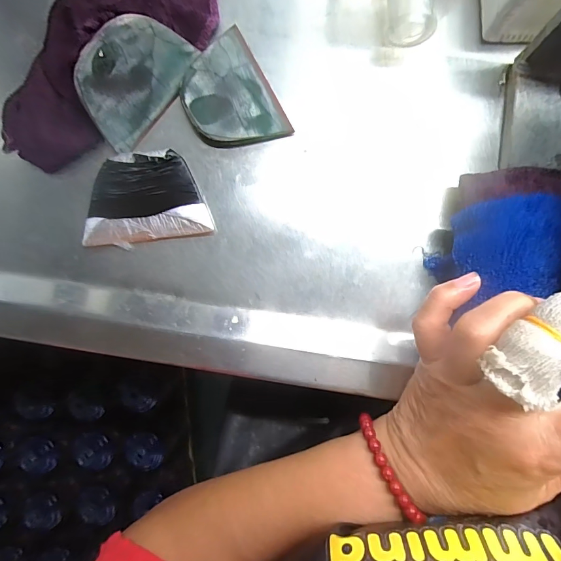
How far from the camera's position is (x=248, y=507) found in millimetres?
236

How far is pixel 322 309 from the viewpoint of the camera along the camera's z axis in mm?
252

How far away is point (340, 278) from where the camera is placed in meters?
0.252

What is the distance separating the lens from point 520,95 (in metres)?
0.245

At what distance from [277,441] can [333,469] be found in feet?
0.534

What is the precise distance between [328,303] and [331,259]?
1.16 inches

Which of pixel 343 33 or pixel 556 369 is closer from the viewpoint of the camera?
pixel 556 369

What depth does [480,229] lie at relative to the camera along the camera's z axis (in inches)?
8.47

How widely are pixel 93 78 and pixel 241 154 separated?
0.342 ft

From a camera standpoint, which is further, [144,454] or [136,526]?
[144,454]

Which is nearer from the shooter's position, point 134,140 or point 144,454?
point 134,140

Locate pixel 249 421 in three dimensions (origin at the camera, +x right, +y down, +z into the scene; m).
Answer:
(-0.031, 0.142, 0.375)

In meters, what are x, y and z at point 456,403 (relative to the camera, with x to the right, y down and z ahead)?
(0.086, 0.060, 0.181)

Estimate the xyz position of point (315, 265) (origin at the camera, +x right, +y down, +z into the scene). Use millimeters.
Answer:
(24, -10, 253)

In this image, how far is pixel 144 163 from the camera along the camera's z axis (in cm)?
25.2

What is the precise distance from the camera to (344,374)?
24.6cm

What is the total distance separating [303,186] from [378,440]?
0.170 metres

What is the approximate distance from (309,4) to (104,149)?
17.8 cm

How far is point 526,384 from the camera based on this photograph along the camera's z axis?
0.485 ft

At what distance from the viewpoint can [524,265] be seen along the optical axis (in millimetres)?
199

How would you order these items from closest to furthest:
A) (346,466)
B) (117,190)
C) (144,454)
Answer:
(346,466) → (117,190) → (144,454)

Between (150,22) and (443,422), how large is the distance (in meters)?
0.297

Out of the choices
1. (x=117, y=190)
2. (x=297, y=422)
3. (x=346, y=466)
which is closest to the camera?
(x=346, y=466)
